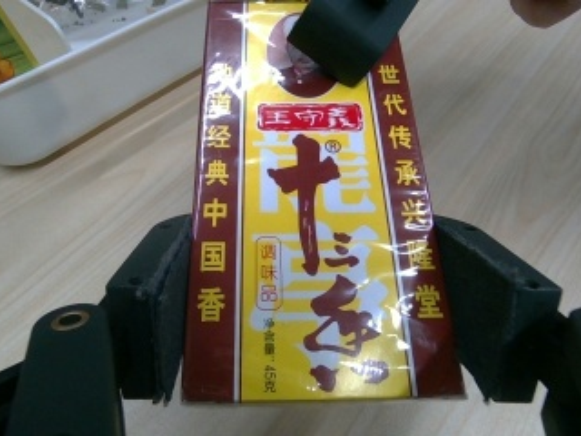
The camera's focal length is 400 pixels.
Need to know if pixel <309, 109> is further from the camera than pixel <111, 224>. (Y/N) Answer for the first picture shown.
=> N
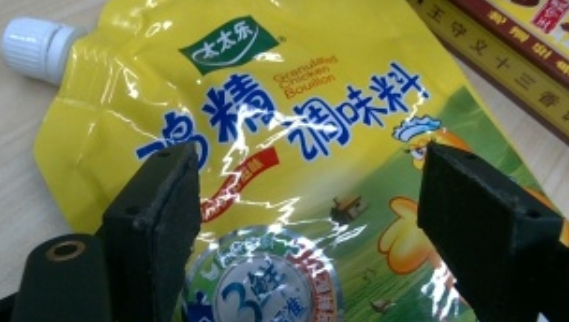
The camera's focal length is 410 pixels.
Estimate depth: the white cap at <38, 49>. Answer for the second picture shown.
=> approximately 5.1 inches
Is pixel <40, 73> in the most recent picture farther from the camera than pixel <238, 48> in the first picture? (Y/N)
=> Y
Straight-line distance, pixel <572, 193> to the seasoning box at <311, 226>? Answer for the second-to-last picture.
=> approximately 7.4 inches
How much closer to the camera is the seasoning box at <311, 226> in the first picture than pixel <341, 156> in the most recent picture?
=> 1.8 inches
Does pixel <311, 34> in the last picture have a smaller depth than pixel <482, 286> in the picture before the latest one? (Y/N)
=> N
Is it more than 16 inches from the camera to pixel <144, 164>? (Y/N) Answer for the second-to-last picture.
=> N
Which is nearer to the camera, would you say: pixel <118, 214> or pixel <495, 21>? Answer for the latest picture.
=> pixel <118, 214>
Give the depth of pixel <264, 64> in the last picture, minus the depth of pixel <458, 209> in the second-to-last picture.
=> -2.1 inches
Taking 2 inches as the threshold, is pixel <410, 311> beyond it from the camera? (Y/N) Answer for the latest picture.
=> Y
